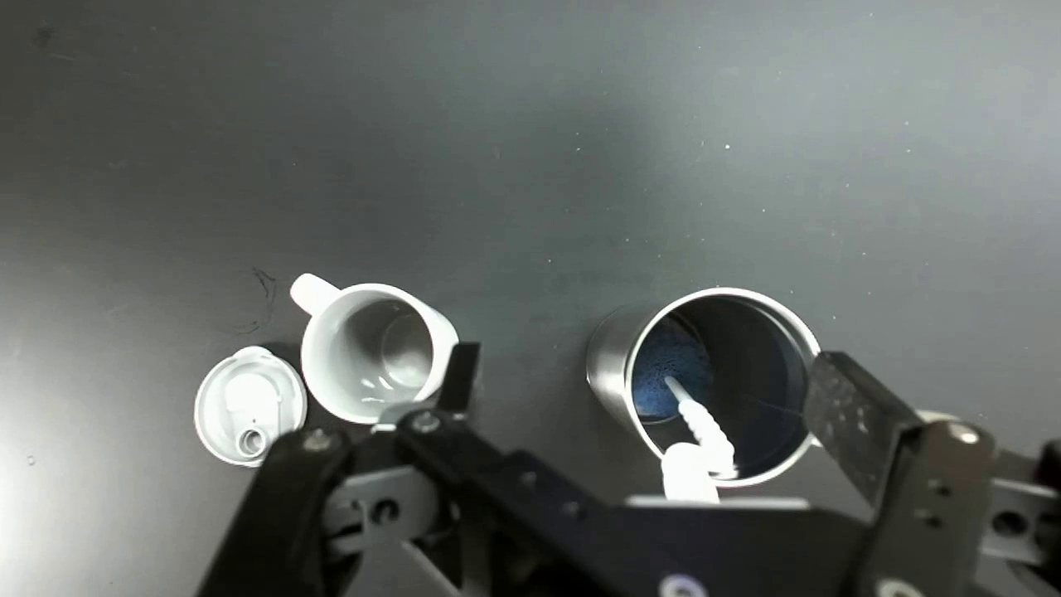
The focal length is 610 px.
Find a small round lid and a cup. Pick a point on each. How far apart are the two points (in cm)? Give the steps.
Small round lid: pixel (252, 390), depth ~ 48.9 cm
Cup: pixel (381, 338), depth ~ 48.7 cm
Difference in the image plane ~ 11.2 cm
Depth difference = 48.9 - 48.7 = 0.2 cm
Total distance = sqrt(difference in the image plane**2 + depth difference**2) = sqrt(11.2**2 + 0.2**2) = 11.2 cm
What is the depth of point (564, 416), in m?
0.492
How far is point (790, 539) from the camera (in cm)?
8.9
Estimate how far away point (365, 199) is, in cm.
50.8
